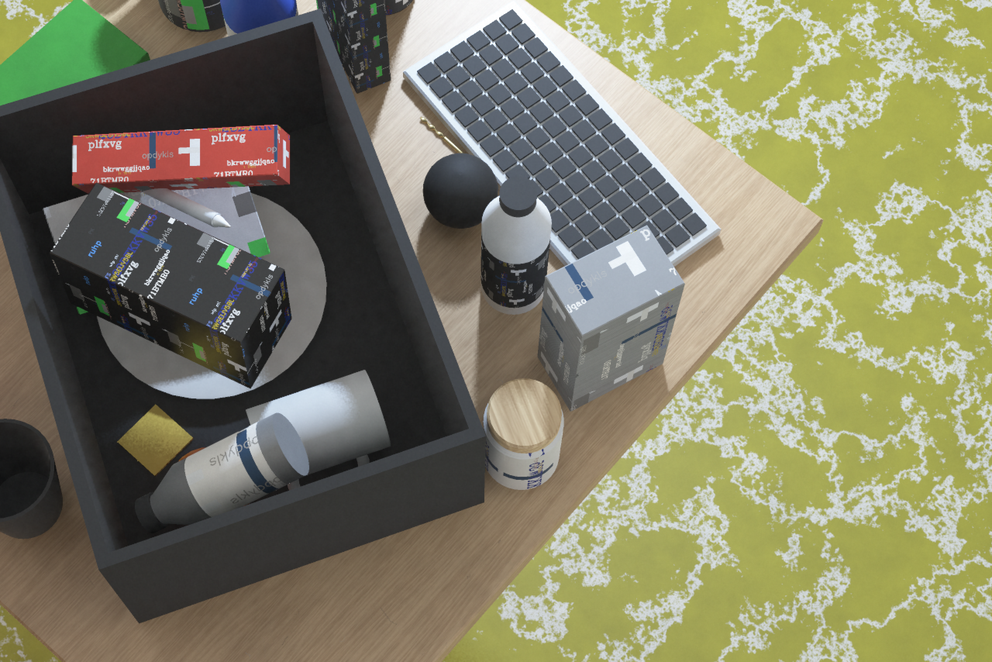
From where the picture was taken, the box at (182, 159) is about 1.41 meters away.
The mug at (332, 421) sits 1.42 meters from the camera.
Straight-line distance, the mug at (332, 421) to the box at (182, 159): 0.24 meters.
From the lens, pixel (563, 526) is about 2.30 meters away.
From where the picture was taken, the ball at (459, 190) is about 1.52 meters away.
